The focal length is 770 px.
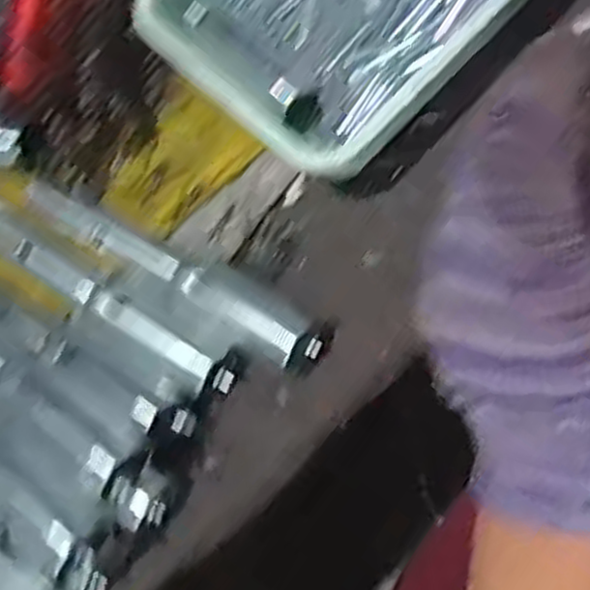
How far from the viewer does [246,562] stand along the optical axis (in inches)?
22.98

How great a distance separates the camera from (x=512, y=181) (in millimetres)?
167

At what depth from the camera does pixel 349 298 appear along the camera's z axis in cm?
34.1

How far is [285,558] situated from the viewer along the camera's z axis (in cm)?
59.1

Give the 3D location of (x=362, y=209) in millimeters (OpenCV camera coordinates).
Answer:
(32, -40, 349)

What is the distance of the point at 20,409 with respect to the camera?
0.32m

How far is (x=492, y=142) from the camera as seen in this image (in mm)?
170

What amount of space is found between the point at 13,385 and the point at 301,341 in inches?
4.23

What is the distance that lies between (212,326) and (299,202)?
0.07 m

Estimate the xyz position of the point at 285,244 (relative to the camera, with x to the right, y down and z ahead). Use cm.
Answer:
(-0.2, -2.3, 34.3)

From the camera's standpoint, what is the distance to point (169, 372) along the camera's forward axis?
32.7cm

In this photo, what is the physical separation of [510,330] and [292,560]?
0.45 metres

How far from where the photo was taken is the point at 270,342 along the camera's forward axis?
1.044 ft

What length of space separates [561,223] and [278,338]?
0.17m

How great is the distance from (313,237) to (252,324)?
5.1 centimetres

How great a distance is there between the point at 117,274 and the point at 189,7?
12.0 cm

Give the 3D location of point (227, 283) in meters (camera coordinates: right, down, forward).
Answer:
(-0.026, -0.006, 0.331)

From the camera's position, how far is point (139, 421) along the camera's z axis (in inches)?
12.47
